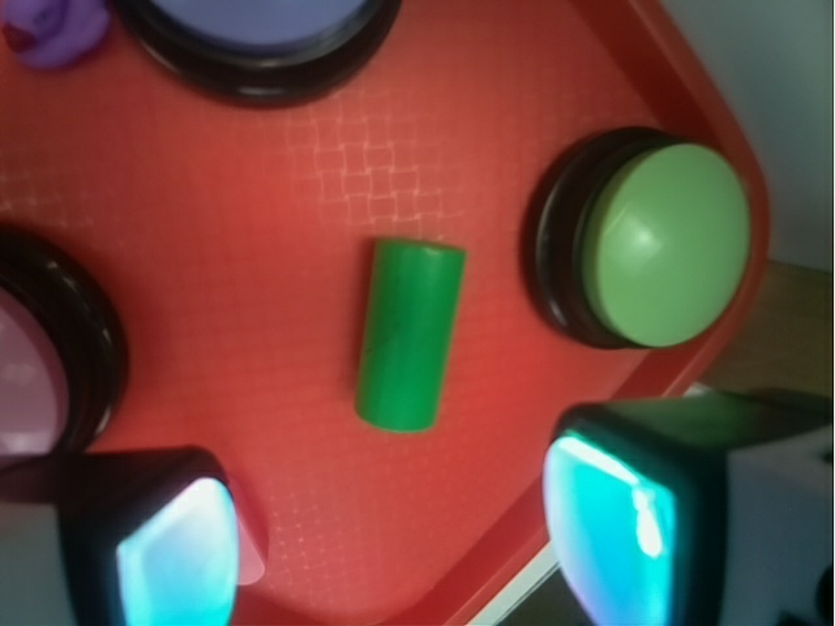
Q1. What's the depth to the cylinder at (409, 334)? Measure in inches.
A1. Approx. 5.2 in.

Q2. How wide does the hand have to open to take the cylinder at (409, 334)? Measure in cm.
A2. Approx. 2.8 cm.

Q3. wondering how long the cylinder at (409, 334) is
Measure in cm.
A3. Approx. 6.1 cm.

